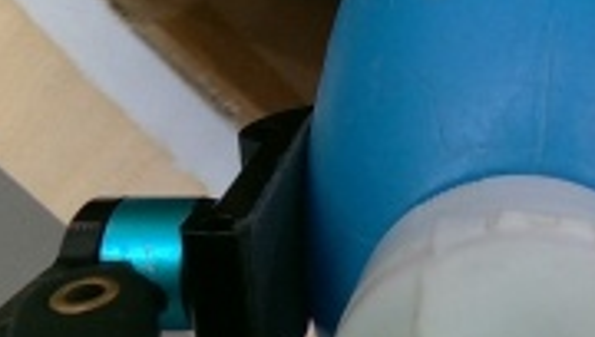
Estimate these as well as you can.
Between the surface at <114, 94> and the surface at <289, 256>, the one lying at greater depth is the surface at <114, 94>.
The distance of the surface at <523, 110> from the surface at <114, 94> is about two hundred eighty-seven millimetres.
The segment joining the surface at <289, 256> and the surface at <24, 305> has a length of thirty millimetres.
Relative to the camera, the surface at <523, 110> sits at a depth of seventy-nine millimetres.
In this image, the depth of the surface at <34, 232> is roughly one thousand two hundred thirty-one millimetres.
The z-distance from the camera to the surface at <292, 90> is one hundred sixty-six millimetres.
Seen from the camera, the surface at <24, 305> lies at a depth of seventy-six millimetres.
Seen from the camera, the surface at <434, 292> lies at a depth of sixty-one millimetres.
